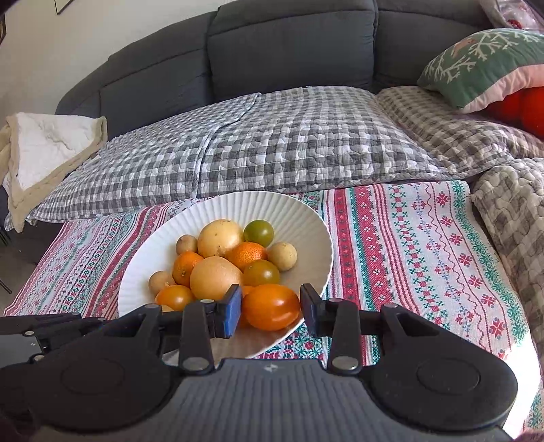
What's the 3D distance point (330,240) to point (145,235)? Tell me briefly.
distance from point (330,240) to point (145,235) is roughly 278 millimeters
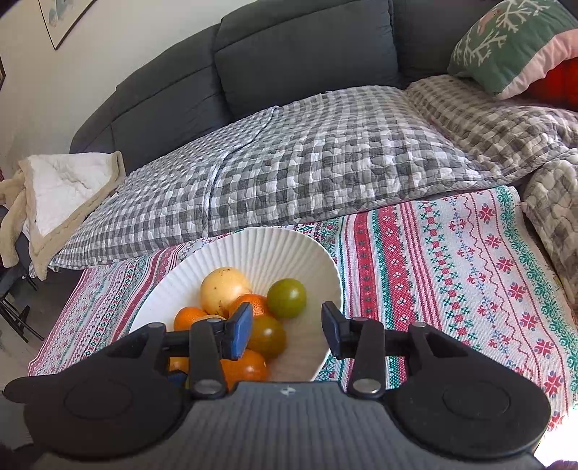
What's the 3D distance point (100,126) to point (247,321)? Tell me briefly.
distance from point (100,126) to point (247,321) is roughly 1380 millimeters
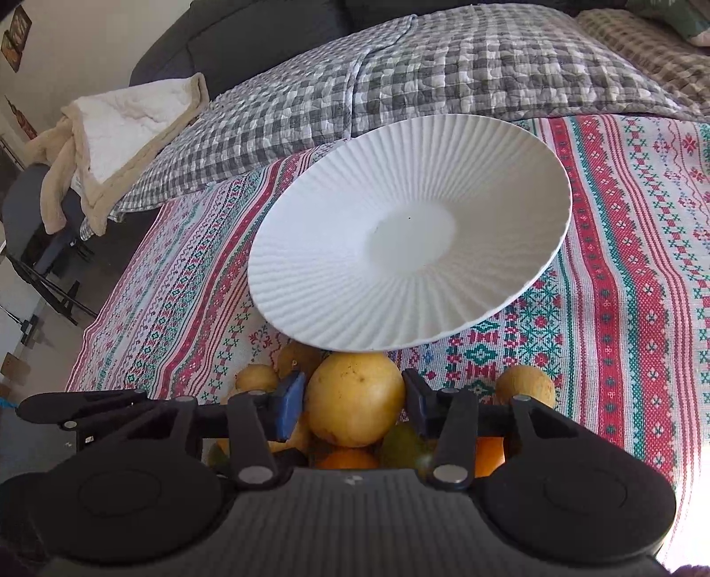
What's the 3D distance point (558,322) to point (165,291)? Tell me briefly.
distance from point (558,322) to point (165,291) is roughly 375 millimeters
